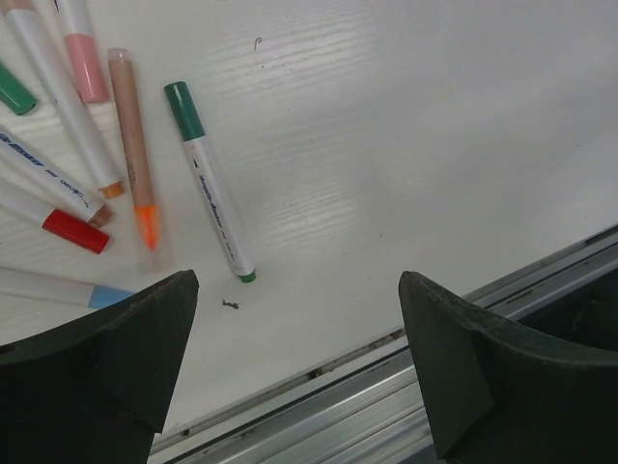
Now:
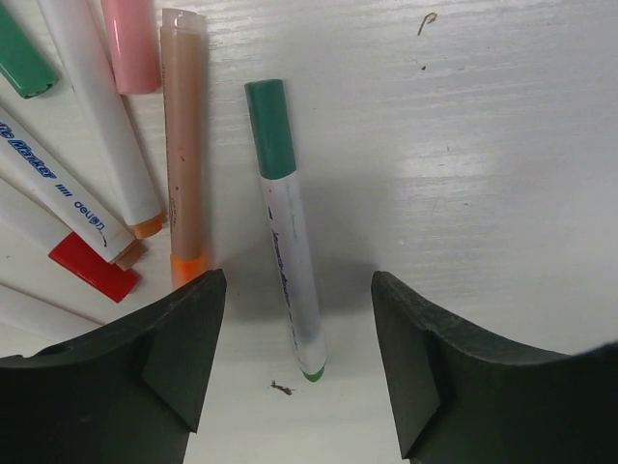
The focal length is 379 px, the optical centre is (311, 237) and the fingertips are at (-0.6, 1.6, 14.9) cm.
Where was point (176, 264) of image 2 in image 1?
[138, 210]
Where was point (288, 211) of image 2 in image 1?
[207, 159]
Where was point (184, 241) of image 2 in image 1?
[142, 191]
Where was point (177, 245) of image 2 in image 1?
[137, 195]
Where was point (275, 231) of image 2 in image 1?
[201, 174]
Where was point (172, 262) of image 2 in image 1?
[135, 211]
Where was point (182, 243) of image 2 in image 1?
[140, 193]
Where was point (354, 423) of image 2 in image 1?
[288, 315]
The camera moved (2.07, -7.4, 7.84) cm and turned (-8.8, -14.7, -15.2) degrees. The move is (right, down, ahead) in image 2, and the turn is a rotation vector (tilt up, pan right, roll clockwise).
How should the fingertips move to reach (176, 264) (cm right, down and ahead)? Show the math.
In image 1: (138, 210)
Lens distortion: small
With the camera's turn undone = (138, 210) rotated by (8.8, 14.7, 15.2) degrees = (261, 125)
Parallax in y = 125 − 264 = -139 px
Pixels from centre = 125 − 237 = -112 px
Depth = (focal length × move down − pixels from centre × move ahead) / parallax = (379 × (-7.4) − (-112) × 7.84) / (-139) = (-2804.6 − (-878.08)) / (-139) = -1926.52 / (-139) = 13.9 cm
Right of the camera = (x − centre x) × depth / focal length = (176 − 311) × 13.9 / 379 = -5.0 cm
Down from the camera = (y − centre y) × depth / focal length = (264 − 237) × 13.9 / 379 = 1.0 cm
From the fingertips = (right, down, depth) − fingertips = (-5.0, 1.0, 13.9) − (-0.6, 1.6, 14.9) = (-4.4, -0.6, -1.0) cm
If I closed now, would that point be between the fingertips? maybe
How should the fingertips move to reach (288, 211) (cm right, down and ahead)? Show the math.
In image 1: (207, 159)
Lens distortion: small
With the camera's turn undone = (207, 159) rotated by (8.8, 14.7, 15.2) degrees = (335, 87)
Parallax in y = 87 − 211 = -124 px
Pixels from centre = 87 − 237 = -150 px
Depth = (focal length × move down − pixels from centre × move ahead) / parallax = (379 × (-7.4) − (-150) × 7.84) / (-124) = (-2804.6 − (-1176)) / (-124) = -1628.6 / (-124) = 13.1 cm
Right of the camera = (x − centre x) × depth / focal length = (288 − 311) × 13.1 / 379 = -0.8 cm
Down from the camera = (y − centre y) × depth / focal length = (211 − 237) × 13.1 / 379 = -0.9 cm
From the fingertips = (right, down, depth) − fingertips = (-0.8, -0.9, 13.1) − (-0.6, 1.6, 14.9) = (-0.2, -2.5, -1.8) cm
If I closed now, would that point be between the fingertips? no
